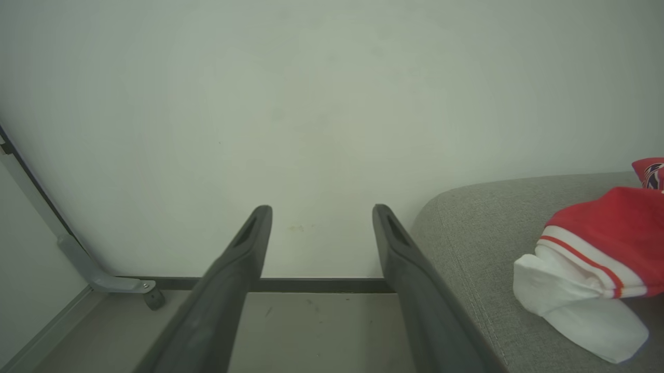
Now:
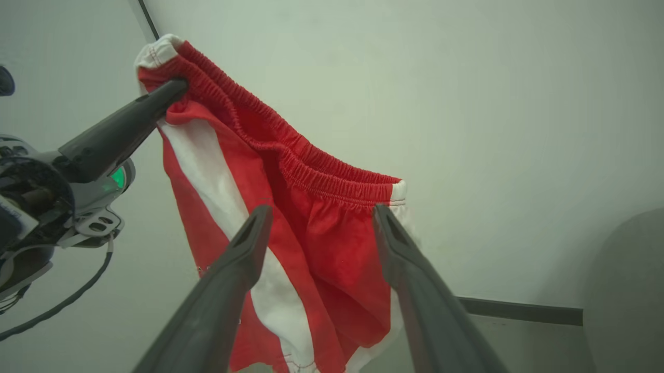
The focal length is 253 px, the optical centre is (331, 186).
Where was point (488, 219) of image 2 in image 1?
[326, 200]
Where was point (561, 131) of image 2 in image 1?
[378, 112]
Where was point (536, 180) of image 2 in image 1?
[361, 159]
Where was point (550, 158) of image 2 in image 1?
[371, 138]
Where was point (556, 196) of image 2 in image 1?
[379, 175]
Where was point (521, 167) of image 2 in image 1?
[348, 147]
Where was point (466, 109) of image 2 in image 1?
[294, 82]
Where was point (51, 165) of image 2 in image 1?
moved
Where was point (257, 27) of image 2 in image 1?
out of view
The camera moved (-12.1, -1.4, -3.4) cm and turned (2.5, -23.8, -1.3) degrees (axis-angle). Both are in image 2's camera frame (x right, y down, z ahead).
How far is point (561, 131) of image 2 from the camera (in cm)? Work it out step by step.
Same point in image 1: (378, 112)
Lens distortion: too large to triangulate
Estimated depth ≈ 38.1 cm
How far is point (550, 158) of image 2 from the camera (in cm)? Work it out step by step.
Same point in image 1: (371, 138)
Lens distortion: too large to triangulate
Estimated depth ≈ 40.3 cm
